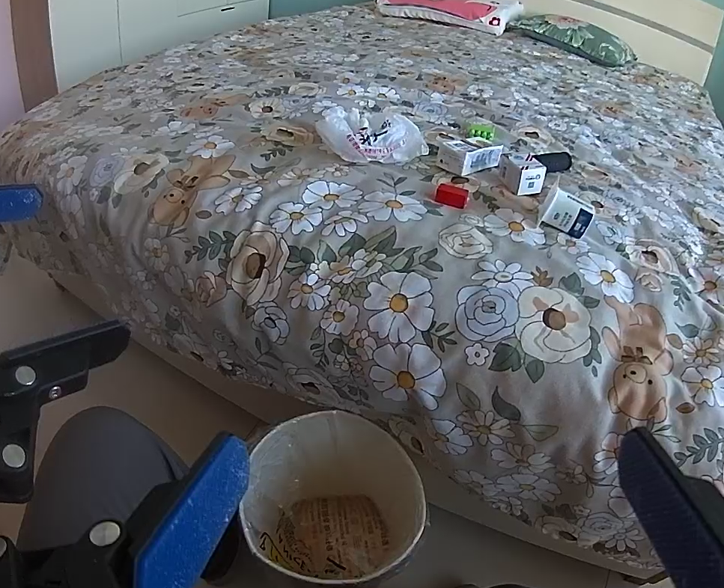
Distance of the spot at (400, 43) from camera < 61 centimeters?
nope

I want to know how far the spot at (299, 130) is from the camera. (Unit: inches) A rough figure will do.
From where the picture was taken, the spot at (299, 130) is about 30 inches away.

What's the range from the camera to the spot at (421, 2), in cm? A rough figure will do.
The spot at (421, 2) appears at a camera distance of 180 centimeters.

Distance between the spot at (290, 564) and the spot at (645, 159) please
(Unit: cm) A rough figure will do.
The distance from the spot at (290, 564) to the spot at (645, 159) is 103 centimeters.

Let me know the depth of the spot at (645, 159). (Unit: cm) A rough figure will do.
From the viewpoint of this photo, the spot at (645, 159) is 81 centimeters away.

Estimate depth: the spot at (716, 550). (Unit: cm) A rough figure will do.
Measured from the camera, the spot at (716, 550) is 5 centimeters away.

